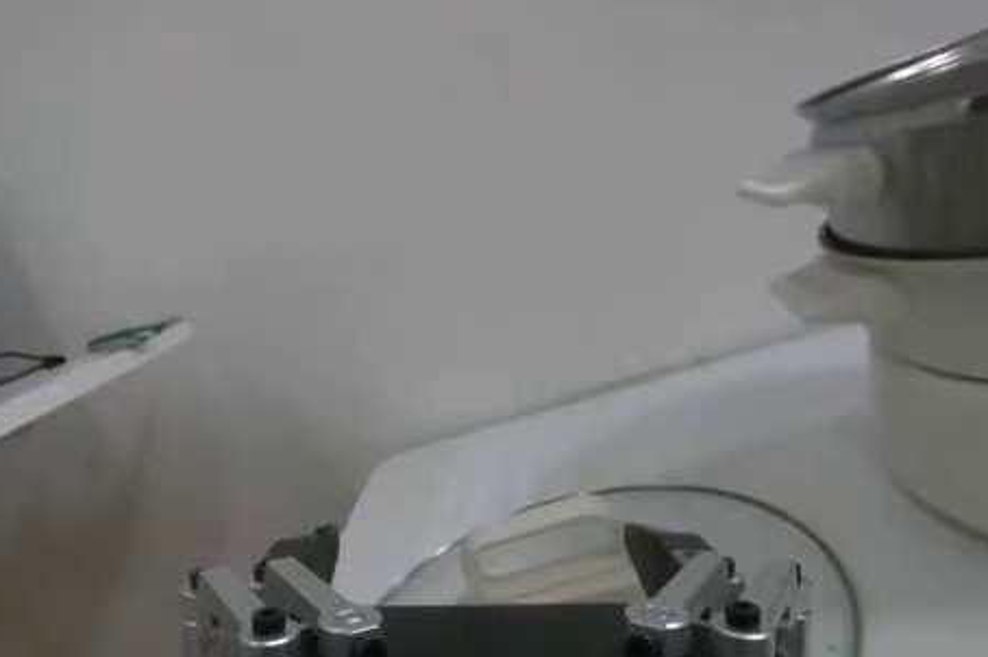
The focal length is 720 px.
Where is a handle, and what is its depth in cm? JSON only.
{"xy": [828, 179], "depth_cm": 31.6}
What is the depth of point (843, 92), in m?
0.421
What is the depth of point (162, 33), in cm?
69.1
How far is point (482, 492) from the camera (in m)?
0.593
